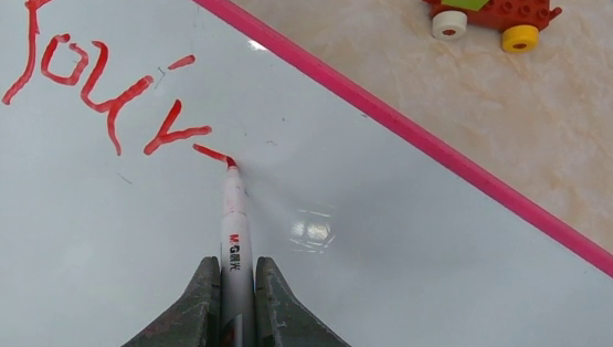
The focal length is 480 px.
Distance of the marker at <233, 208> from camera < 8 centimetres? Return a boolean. false
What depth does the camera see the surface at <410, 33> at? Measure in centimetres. It's 43.4 centimetres away.
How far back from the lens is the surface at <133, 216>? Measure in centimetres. It's roughly 20.4 centimetres from the lens.
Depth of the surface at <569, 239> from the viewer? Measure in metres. About 0.167 metres from the camera.
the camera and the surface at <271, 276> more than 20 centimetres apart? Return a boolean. false
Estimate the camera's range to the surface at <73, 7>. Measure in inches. Maybe 6.5 inches.
